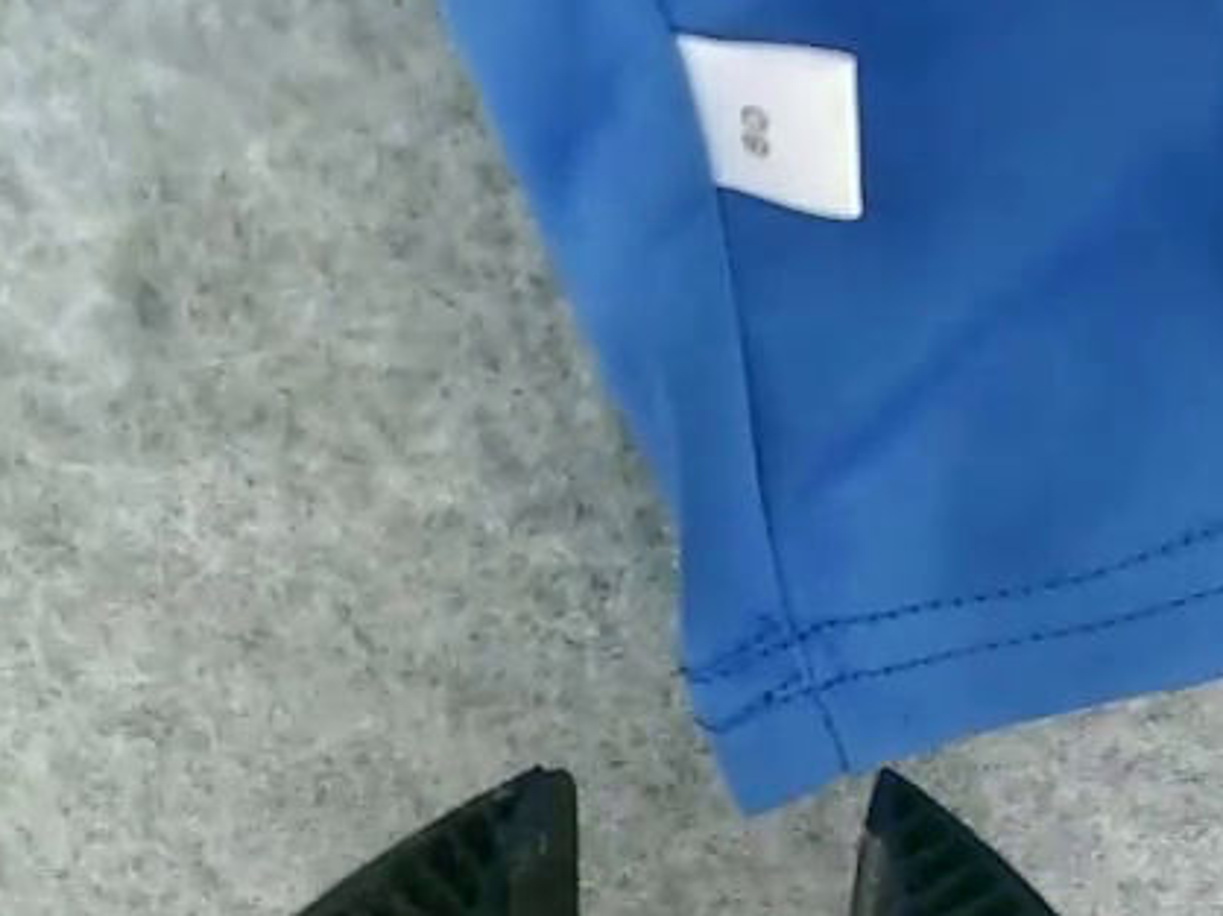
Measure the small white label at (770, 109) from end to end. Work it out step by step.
Physical span: about 1.3 cm
Opposite edges: (770, 45), (770, 200)
Span in pixels = 200 - 45 = 155 px
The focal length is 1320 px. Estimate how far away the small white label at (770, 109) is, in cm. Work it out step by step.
Distance from the camera = focal length * physical span / span in pixels = 1320 * 1.3 / 155 = 11.1 cm
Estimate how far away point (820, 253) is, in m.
0.126
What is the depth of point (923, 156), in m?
0.121
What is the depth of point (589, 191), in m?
0.123
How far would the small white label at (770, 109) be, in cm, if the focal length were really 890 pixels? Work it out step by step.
Distance from the camera = focal length * physical span / span in pixels = 890 * 1.3 / 155 = 7.5 cm
